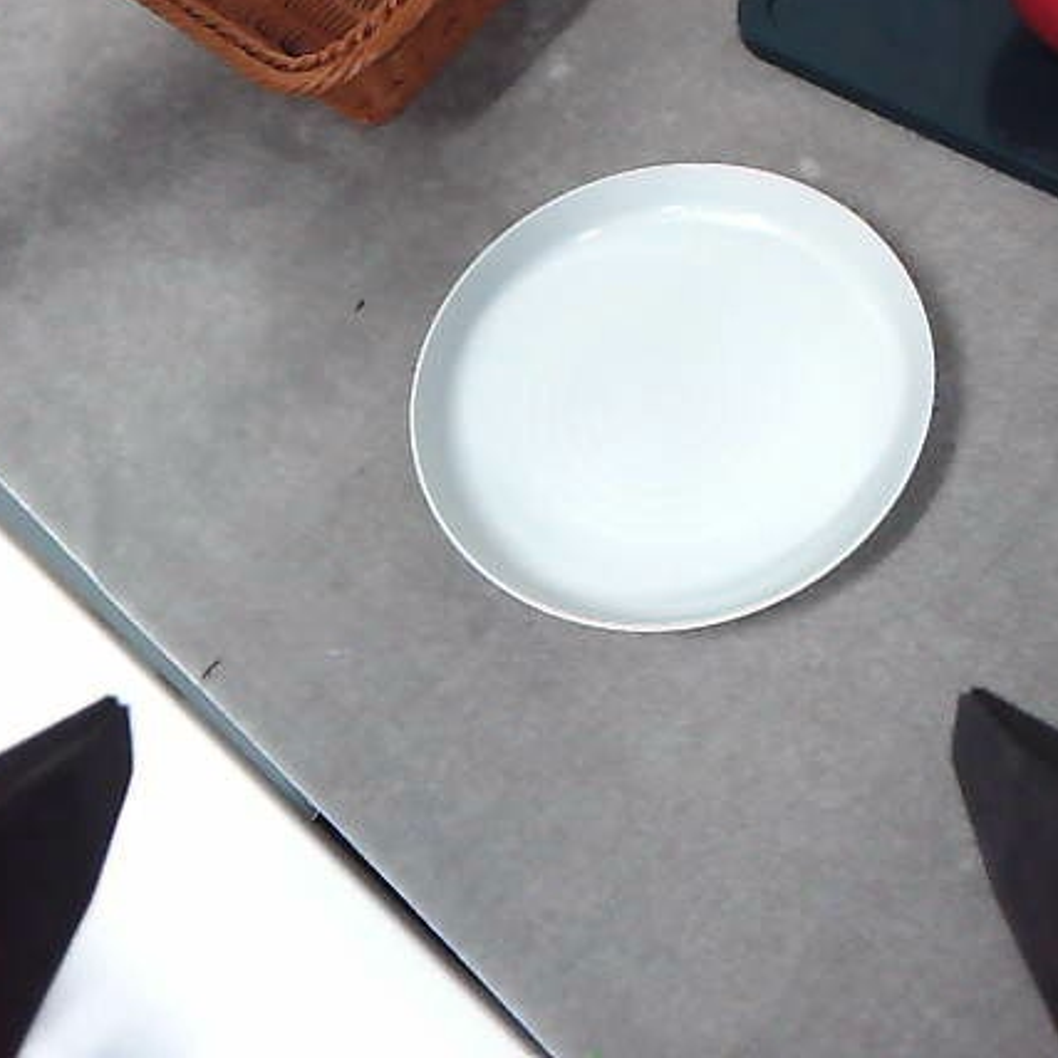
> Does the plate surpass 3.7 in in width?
Yes
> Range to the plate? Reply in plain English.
The plate appears at a camera distance of 16.0 in.
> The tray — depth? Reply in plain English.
The tray has a depth from the camera of 17.6 in.
